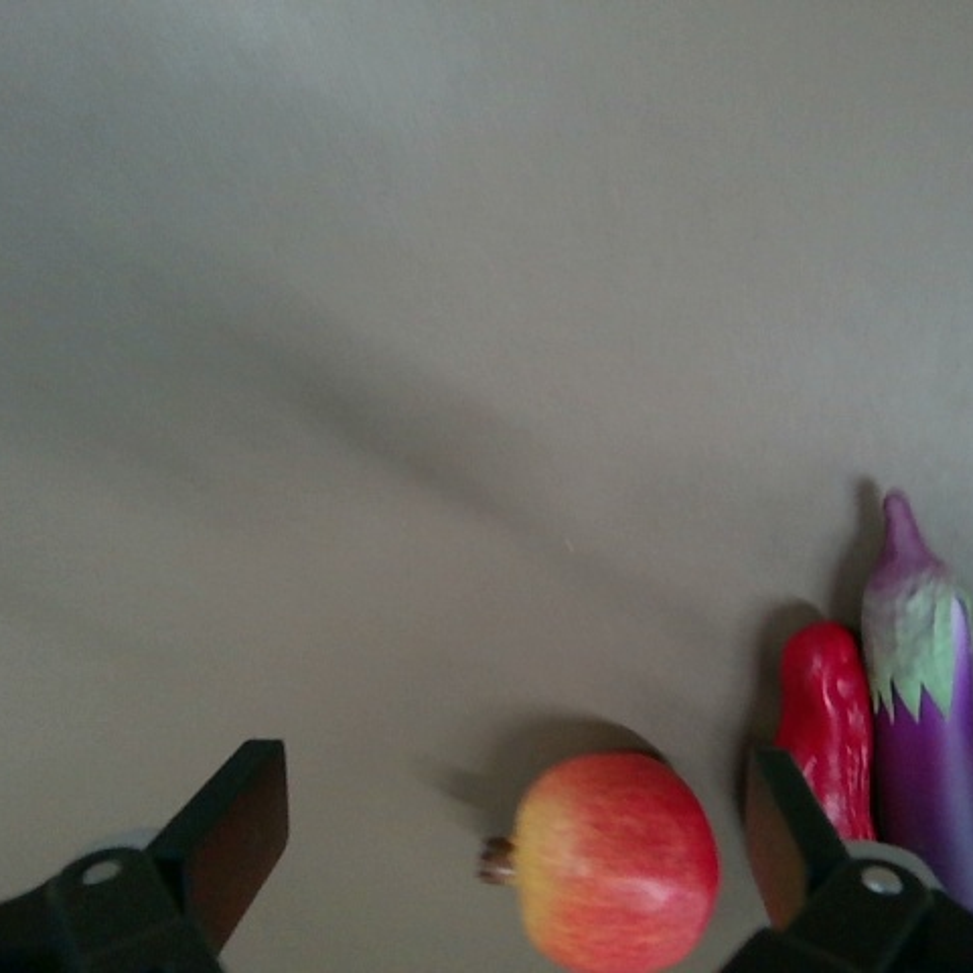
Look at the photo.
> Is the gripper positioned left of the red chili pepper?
yes
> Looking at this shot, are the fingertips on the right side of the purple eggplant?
no
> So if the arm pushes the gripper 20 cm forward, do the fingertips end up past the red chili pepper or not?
yes
